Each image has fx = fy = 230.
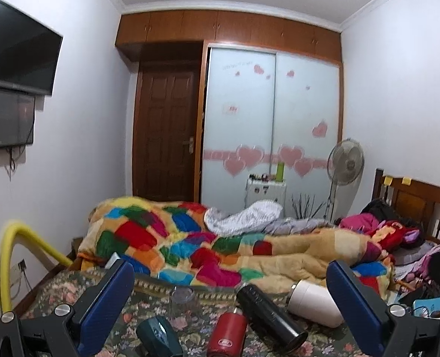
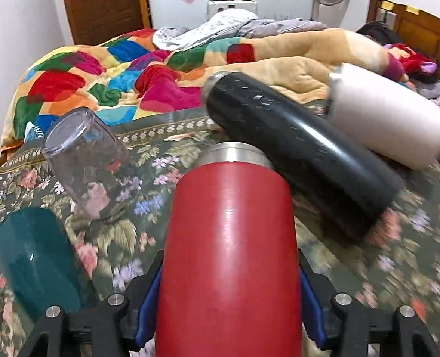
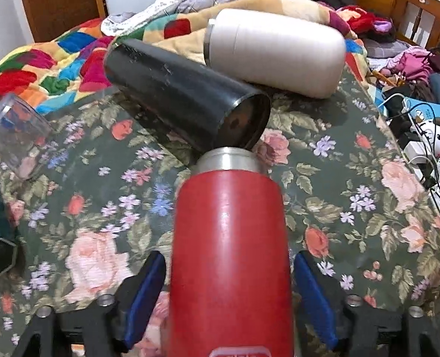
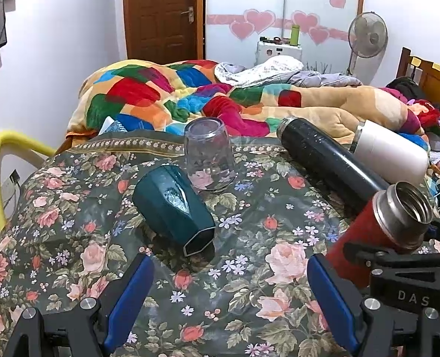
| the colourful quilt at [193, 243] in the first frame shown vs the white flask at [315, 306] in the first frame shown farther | The colourful quilt. |
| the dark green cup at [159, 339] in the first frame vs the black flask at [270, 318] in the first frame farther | The black flask. |
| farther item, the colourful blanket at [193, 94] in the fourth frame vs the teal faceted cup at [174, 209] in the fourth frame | The colourful blanket. |
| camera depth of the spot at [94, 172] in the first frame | 200 cm. |
